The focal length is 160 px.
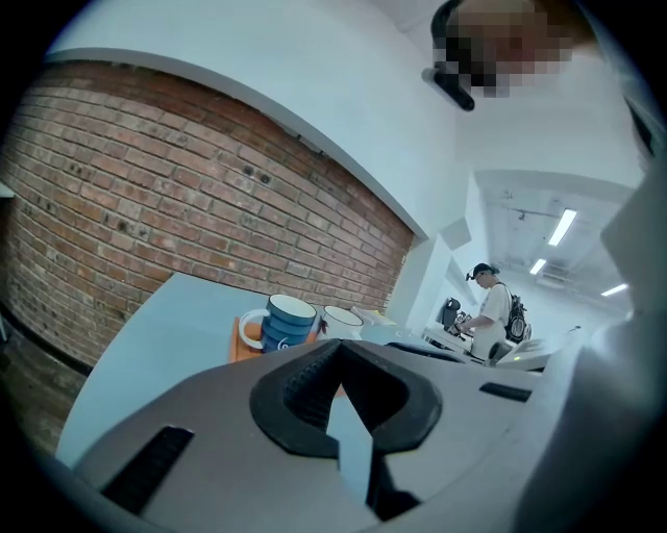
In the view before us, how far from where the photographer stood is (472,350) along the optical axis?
993mm

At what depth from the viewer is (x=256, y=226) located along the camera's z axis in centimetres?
55.2

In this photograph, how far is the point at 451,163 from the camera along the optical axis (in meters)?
1.01

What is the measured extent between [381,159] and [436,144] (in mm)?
704

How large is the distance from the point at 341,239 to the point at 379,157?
0.44 metres

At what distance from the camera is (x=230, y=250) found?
0.52 m

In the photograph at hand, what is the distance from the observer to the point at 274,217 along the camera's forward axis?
582mm

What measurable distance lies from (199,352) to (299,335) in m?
0.21

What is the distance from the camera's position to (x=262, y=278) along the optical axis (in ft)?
1.99

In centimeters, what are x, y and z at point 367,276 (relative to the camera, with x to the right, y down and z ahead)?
(18.6, 6.6, 94.6)

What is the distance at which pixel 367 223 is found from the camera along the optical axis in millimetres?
850

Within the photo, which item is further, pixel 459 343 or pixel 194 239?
pixel 459 343

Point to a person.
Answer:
(490,306)

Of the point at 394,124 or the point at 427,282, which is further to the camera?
the point at 427,282

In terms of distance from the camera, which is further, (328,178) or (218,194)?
(328,178)

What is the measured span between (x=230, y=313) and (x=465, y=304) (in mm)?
4265

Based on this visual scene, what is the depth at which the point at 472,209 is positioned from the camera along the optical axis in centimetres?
97.2

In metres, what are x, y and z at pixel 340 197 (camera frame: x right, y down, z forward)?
(0.017, -0.329, 0.721)
